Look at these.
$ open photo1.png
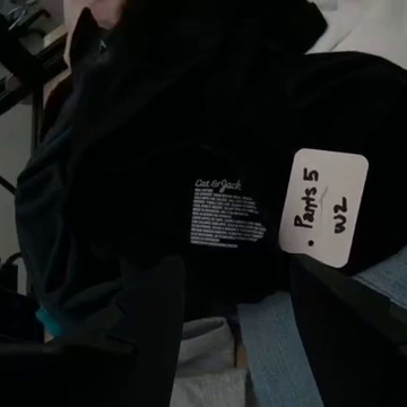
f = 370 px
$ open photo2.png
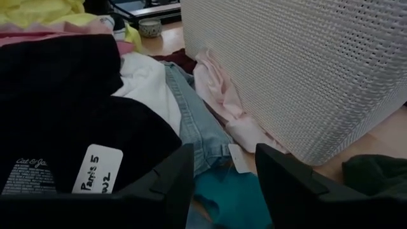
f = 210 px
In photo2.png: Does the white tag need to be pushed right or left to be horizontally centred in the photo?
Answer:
Right.
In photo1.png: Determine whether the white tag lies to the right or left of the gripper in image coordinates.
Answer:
Right.
